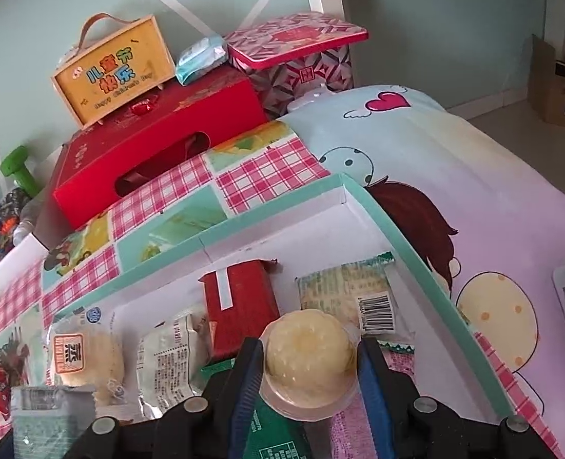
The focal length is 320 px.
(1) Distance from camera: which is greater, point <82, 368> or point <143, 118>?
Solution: Point <143, 118> is farther.
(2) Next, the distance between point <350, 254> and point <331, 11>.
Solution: Estimated: 55.3 centimeters.
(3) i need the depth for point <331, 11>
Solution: It's 52.0 centimeters away.
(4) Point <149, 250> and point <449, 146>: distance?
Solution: Around 30.7 centimeters, point to point.
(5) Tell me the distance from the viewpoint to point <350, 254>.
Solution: It's roughly 21.8 centimeters from the lens.
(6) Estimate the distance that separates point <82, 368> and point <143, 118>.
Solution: I'd say 38.2 centimeters.
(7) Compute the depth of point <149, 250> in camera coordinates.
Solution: It's about 28.5 centimeters away.
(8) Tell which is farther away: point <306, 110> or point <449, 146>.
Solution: Point <306, 110> is the farther one.
